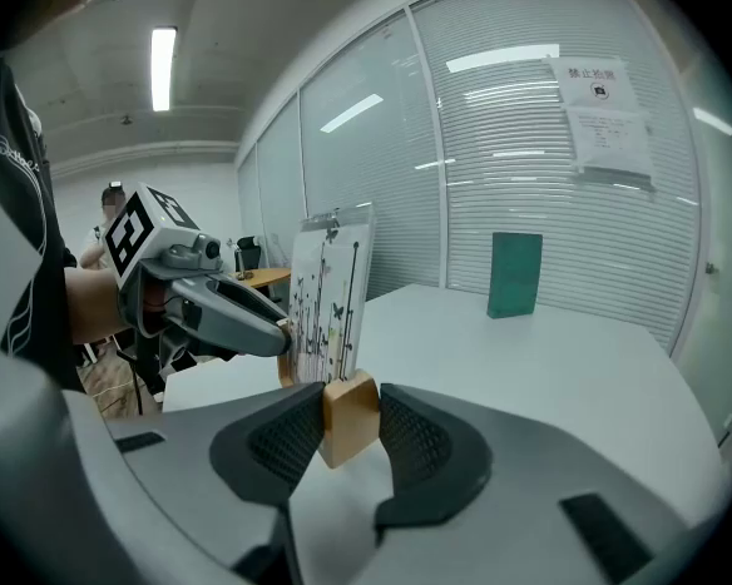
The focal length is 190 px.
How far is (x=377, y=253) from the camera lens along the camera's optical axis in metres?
1.10

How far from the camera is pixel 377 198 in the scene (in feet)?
3.26

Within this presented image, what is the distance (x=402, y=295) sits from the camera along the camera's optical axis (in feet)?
2.65

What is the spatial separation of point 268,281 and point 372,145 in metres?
1.18

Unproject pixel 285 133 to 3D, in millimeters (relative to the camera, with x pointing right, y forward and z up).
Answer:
(-765, 1422, 1553)

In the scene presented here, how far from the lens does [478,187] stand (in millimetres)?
652

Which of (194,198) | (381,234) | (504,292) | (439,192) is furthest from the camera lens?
(194,198)

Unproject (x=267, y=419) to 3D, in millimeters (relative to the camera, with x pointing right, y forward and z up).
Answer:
(-40, 64, -53)

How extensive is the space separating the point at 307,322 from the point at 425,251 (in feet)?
2.84

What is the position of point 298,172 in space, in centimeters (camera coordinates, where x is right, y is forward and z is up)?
(-56.7, 141.2, 104.1)

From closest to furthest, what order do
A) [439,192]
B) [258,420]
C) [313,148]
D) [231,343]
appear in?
[258,420] < [231,343] < [439,192] < [313,148]

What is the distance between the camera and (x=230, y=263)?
2.75 meters

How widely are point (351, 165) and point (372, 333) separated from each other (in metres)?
1.05

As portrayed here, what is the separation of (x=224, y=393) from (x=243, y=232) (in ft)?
11.47

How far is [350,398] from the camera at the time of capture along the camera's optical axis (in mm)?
100

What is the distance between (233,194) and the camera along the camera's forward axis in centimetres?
275.8

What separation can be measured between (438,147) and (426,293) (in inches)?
26.03

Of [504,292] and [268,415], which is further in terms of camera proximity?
[504,292]

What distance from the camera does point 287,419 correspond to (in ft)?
0.24

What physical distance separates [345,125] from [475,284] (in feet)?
4.01

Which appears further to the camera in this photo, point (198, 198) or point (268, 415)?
point (198, 198)

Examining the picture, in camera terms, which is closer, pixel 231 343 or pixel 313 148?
pixel 231 343

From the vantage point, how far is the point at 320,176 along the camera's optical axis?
1.25m
